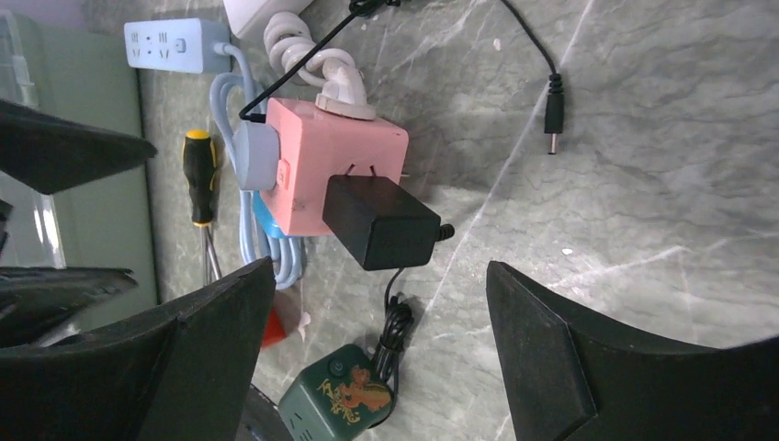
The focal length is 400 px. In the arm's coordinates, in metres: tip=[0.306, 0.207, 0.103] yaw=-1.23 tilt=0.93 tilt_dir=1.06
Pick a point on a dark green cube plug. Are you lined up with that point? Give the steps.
Dark green cube plug: pixel (336, 400)
Where the gripper would land if lowered vertically: (426, 251)
Error right in the image ≈ -0.089 m
Error up in the image ≈ -0.130 m
Image right, in the arm's axes = (cos(yaw), sin(yaw)) = (cos(-1.23), sin(-1.23)) = (0.334, -0.942)
Image up, in the arm's axes = (-sin(yaw), cos(yaw)) = (0.942, 0.334)
Move = error right · image right + error up · image up = -0.089 · (0.334, -0.942) + (-0.130) · (0.942, 0.334) = (-0.152, 0.040) m
New position = tip + move = (0.306, 0.207) + (-0.152, 0.040) = (0.154, 0.247) m
Distance to move = √((-0.152)² + 0.040²) = 0.157 m
Lined up (within 0.02 m)? 0.157 ≥ 0.02, so no
